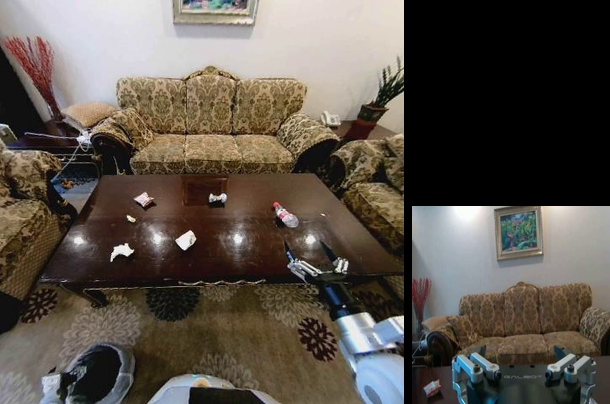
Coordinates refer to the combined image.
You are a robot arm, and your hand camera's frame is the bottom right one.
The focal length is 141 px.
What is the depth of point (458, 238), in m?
2.49
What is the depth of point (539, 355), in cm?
143.4
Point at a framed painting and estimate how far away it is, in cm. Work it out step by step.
Position in the image: (518, 230)
Endpoints: (496, 232), (542, 229)
Span in the image = √((542 - 496)² + (232 - 229)²) = 46 px
True span ≈ 77.0 cm
Depth = focal length · true span / span in the image = 141 · 77.0 / 46 = 236.0 cm
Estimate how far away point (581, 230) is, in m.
2.21
